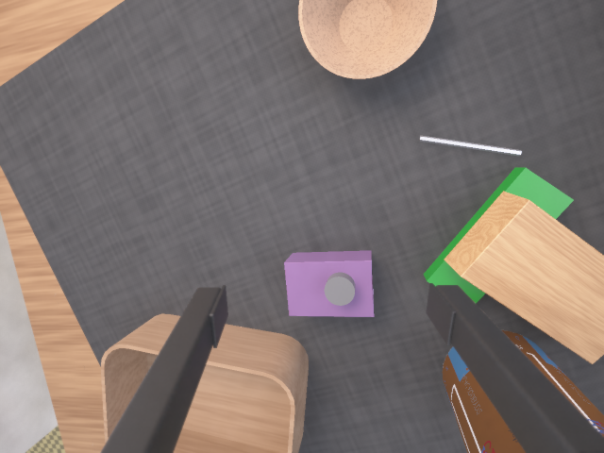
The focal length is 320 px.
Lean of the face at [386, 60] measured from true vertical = 39 degrees
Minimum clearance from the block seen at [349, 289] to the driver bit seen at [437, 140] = 3 inches
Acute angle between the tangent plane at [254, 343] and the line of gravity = 0 degrees
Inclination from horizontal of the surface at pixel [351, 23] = 0 degrees
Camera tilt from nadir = 16 degrees
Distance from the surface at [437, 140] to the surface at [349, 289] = 5 inches
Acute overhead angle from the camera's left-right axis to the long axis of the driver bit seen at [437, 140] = 10 degrees
